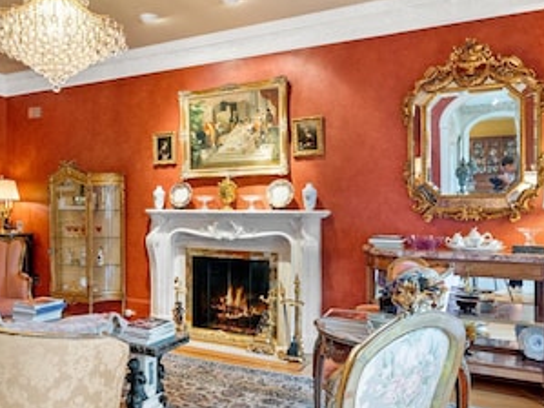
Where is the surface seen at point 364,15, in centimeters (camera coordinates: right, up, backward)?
(73, 155, -477)

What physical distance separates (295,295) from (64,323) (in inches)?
87.3

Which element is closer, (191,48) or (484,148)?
(484,148)

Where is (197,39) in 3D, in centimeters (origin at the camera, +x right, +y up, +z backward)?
(-74, 160, -535)

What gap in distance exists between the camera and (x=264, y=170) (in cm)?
520

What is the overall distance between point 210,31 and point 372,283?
8.83 feet

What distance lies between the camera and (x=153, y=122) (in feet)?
18.5

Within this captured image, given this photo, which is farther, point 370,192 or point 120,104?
point 120,104

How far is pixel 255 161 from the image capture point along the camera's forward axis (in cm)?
524

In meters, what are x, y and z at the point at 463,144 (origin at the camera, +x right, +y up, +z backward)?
(1.40, 0.45, -4.54)

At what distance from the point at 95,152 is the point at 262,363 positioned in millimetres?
2894

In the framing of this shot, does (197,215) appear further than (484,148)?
Yes

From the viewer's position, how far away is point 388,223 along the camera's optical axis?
4.77 m

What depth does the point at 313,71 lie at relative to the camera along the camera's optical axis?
5.02m

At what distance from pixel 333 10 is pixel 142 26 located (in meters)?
1.65

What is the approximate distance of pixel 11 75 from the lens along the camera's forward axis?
20.7 ft

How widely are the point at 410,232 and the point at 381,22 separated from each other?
1.71 m

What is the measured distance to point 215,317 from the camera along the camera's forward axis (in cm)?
539

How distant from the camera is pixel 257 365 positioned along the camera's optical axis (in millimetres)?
4752

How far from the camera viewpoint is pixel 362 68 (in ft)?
15.9

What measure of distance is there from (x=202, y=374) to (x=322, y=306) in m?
1.23
